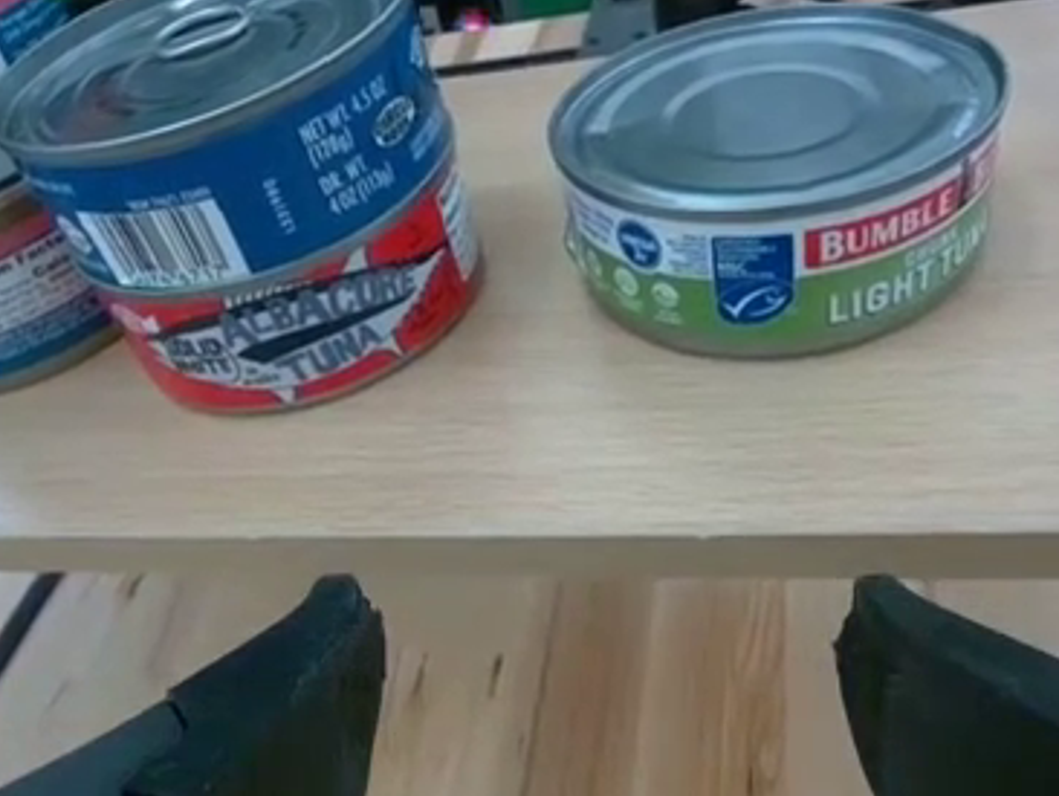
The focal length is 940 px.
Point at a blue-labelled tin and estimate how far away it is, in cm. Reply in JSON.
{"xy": [218, 123], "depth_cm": 15.2}
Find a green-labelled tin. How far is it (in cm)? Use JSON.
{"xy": [773, 146], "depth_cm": 16.7}
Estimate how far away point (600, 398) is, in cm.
17.7
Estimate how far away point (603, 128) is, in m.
0.184
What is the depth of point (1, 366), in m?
0.215
